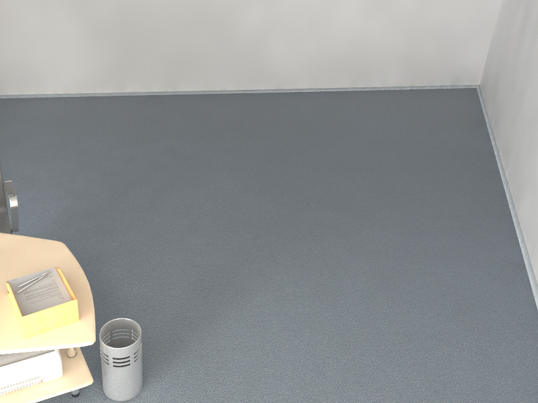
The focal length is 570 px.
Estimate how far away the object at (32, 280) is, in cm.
252.8
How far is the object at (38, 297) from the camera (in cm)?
244.6
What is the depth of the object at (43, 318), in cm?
247.2
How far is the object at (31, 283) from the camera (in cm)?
250.2
